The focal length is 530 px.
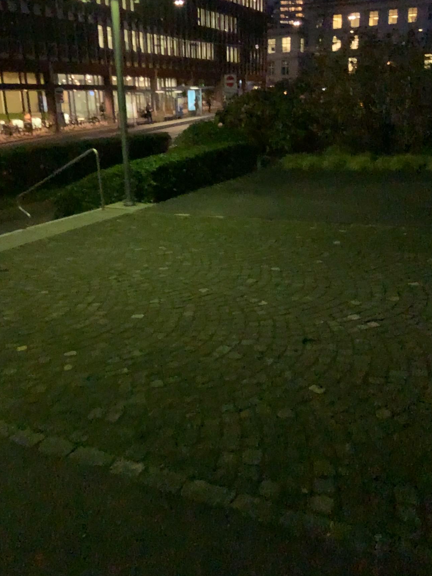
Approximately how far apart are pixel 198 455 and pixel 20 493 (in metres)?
0.78

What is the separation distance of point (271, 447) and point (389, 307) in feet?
6.63

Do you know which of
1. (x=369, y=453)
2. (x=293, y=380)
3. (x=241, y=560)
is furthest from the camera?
(x=293, y=380)

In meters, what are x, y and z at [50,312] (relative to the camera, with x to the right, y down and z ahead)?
(-1.33, 0.20, 4.29)

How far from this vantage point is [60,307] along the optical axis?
4.40 meters

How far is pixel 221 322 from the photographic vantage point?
397cm

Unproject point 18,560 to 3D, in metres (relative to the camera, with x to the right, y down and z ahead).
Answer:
(-0.71, 0.97, 1.92)

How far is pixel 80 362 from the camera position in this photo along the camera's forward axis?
342cm

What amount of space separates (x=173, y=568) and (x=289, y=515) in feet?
1.64

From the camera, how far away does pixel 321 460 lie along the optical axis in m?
2.42

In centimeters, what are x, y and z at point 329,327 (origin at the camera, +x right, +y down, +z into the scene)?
(80, 28, 381)

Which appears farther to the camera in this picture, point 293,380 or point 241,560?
point 293,380

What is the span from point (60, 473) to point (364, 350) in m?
2.00

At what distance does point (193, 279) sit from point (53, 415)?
92.0 inches

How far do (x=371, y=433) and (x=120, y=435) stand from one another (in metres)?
1.21

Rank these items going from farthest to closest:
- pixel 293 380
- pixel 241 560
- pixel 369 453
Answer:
pixel 293 380 → pixel 369 453 → pixel 241 560

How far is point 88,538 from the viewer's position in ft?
6.59

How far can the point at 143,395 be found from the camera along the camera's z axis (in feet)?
9.86

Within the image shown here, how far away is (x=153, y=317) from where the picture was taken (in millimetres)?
4104

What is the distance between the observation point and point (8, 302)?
4583 millimetres

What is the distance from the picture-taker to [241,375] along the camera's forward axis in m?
3.19
